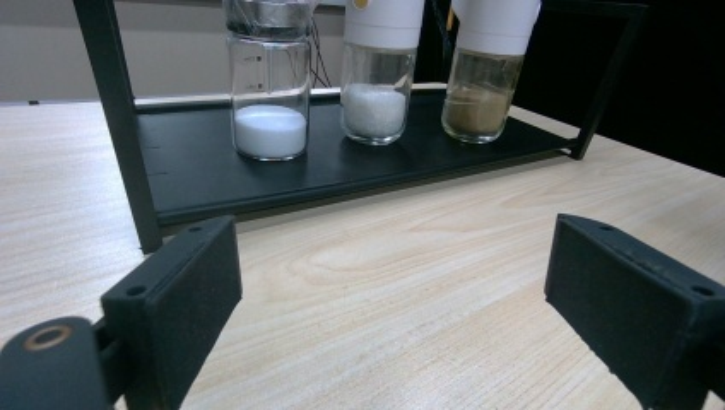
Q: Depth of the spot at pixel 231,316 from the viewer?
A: 16.3 centimeters
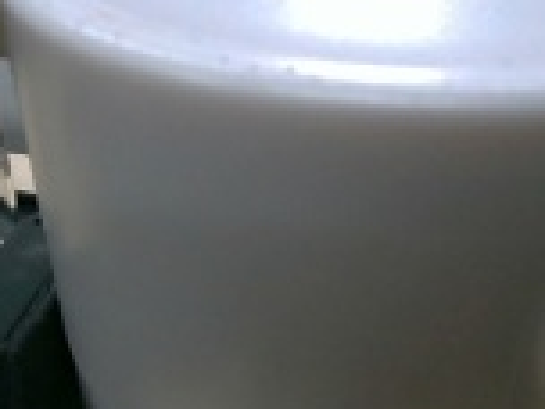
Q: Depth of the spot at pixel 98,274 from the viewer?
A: 5.0 centimeters
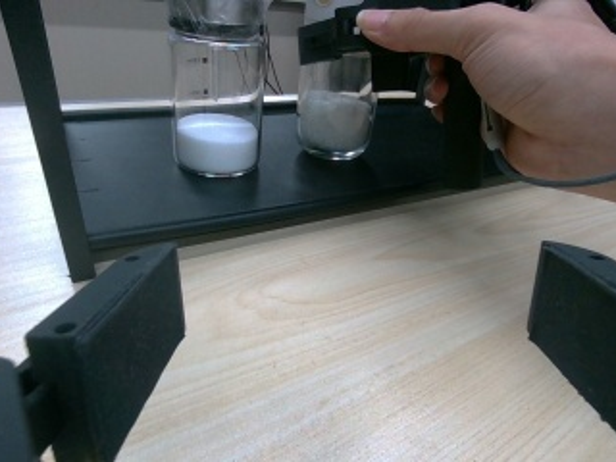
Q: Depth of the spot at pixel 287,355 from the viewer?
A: 16.8 centimeters
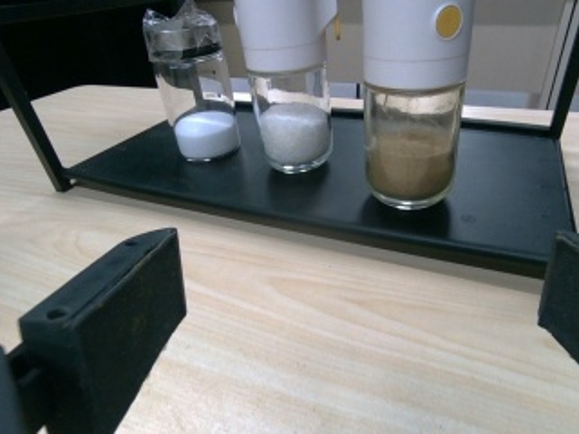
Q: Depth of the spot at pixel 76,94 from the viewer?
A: 63.3 centimeters
